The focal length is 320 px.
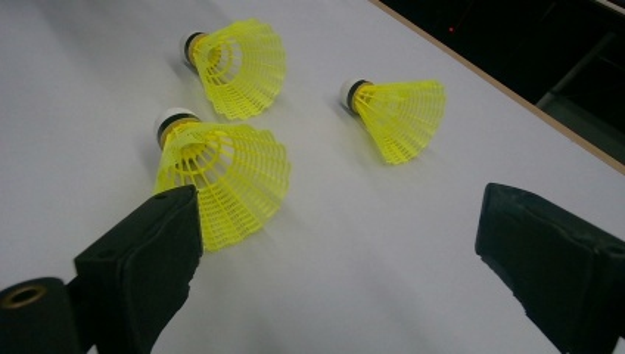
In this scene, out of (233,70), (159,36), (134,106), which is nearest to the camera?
(134,106)

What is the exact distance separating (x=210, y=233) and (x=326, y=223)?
0.065 meters

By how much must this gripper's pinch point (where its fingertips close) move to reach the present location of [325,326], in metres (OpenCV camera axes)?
(-0.003, 0.062, 0.034)

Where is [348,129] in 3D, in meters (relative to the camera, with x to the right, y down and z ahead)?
(0.029, -0.038, 0.256)

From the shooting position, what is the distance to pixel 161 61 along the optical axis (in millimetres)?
245

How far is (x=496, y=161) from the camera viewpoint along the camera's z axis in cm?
29.2

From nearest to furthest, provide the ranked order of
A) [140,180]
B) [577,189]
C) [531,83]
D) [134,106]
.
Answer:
[140,180] < [134,106] < [577,189] < [531,83]

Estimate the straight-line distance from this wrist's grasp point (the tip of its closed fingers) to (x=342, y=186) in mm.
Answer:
99

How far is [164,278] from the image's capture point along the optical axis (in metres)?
0.070

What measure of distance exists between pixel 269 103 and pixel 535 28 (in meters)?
1.772

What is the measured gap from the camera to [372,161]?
0.237 meters

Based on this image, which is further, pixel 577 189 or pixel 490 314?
pixel 577 189

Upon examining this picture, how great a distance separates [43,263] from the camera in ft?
0.425

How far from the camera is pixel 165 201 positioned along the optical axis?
0.264 feet

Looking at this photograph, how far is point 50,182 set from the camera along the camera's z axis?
154mm

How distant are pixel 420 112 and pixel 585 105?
1601 millimetres

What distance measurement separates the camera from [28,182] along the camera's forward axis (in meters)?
0.150

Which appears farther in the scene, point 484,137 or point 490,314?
point 484,137

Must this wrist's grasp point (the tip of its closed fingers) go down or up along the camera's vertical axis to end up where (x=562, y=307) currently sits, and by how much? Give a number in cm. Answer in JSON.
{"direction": "down", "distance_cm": 2.1}

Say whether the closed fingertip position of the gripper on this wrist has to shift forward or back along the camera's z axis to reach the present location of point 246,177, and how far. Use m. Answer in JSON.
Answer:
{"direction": "forward", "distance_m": 0.059}

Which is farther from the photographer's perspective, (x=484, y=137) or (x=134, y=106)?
(x=484, y=137)

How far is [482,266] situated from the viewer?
0.660 ft

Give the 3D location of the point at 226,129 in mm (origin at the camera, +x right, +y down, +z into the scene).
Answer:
(-40, -23, 152)

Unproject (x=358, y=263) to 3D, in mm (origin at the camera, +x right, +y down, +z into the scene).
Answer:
(26, 47, 175)

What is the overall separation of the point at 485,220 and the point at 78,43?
0.280 m

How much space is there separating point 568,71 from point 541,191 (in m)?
1.494

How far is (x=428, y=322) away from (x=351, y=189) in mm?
88
